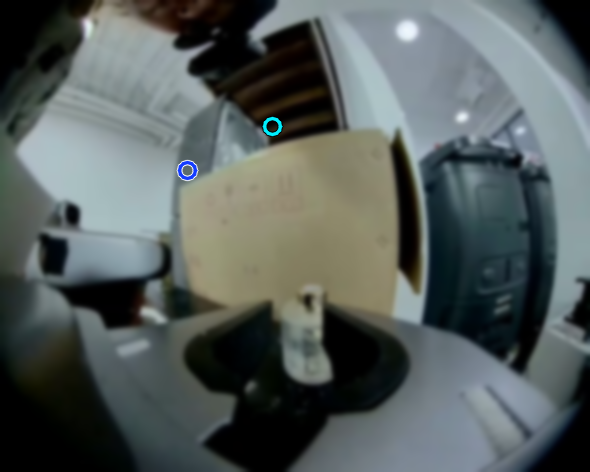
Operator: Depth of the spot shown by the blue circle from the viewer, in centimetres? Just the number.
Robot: 78.6
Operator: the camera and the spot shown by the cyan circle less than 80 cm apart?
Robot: no
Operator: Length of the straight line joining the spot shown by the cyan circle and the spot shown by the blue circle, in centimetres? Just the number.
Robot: 124.3
